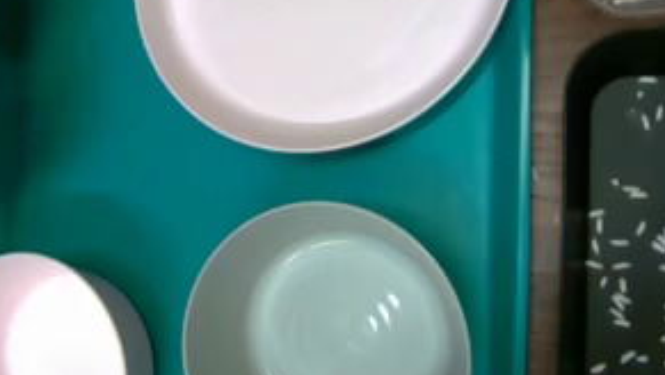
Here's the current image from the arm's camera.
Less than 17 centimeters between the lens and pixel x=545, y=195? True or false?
false
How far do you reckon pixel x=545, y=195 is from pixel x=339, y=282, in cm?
9.6 centimeters
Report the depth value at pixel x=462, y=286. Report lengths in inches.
13.2 inches
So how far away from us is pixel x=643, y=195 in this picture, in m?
0.319 meters
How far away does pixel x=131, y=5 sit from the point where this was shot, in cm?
39.7 centimeters
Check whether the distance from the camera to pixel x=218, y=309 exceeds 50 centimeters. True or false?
false
